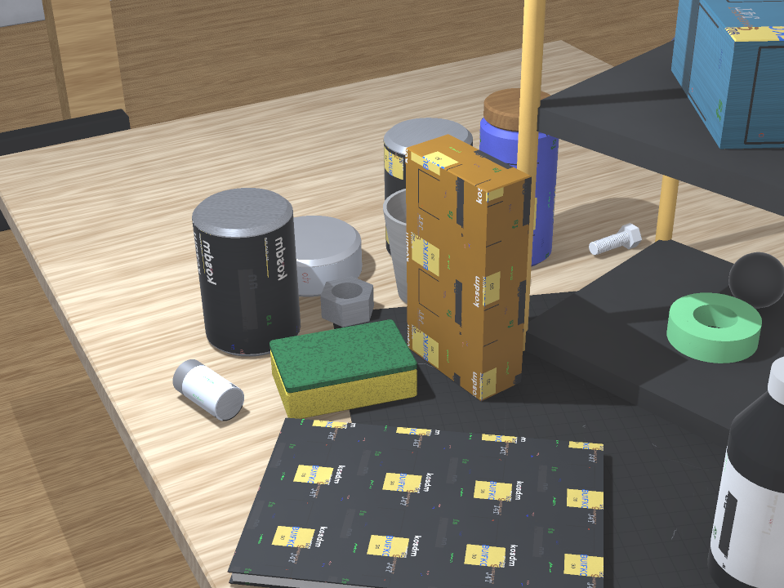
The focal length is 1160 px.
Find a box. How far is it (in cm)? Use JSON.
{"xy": [466, 263], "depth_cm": 78.3}
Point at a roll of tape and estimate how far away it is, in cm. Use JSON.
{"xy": [710, 340], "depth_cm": 82.4}
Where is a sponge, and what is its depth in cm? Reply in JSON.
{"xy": [343, 369], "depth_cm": 81.0}
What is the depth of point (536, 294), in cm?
95.2
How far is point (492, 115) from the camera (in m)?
0.923
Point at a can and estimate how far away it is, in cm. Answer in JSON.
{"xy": [247, 269], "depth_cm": 83.8}
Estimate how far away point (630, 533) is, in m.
0.710
